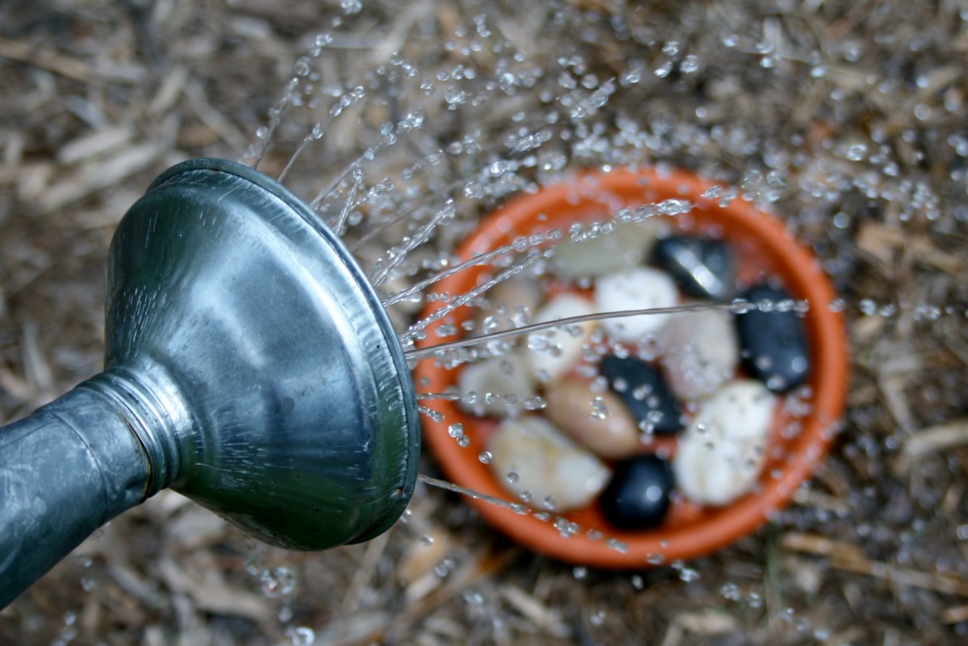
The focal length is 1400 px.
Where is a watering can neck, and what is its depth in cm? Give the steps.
Location: (149, 418)
Edge pixels: (122, 365), (178, 477)
Apparent size = sqrt((178 - 122)^2 + (477 - 365)^2) = 125 px
Physical size ≈ 3.3 cm
Depth = focal length * physical size / apparent size = 1400 * 3.3 / 125 = 37.0 cm
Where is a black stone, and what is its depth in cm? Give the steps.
Location: (773, 339)
Edge pixels: (758, 285), (786, 391)
Apparent size = sqrt((786 - 758)^2 + (391 - 285)^2) = 110 px
Physical size ≈ 4.3 cm
Depth = focal length * physical size / apparent size = 1400 * 4.3 / 110 = 54.7 cm
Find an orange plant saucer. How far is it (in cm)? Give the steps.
Location: (754, 261)
Edge pixels: (533, 548), (757, 209)
Apparent size = sqrt((757 - 533)^2 + (548 - 209)^2) = 406 px
Physical size ≈ 15.3 cm
Depth = focal length * physical size / apparent size = 1400 * 15.3 / 406 = 52.8 cm
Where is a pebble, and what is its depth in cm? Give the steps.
Location: (725, 443)
Edge pixels: (695, 501), (757, 381)
Apparent size = sqrt((757 - 695)^2 + (501 - 381)^2) = 135 px
Physical size ≈ 5.1 cm
Depth = focal length * physical size / apparent size = 1400 * 5.1 / 135 = 52.9 cm
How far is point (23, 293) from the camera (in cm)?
56.3
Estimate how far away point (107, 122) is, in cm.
59.2
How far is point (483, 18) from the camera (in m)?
0.610
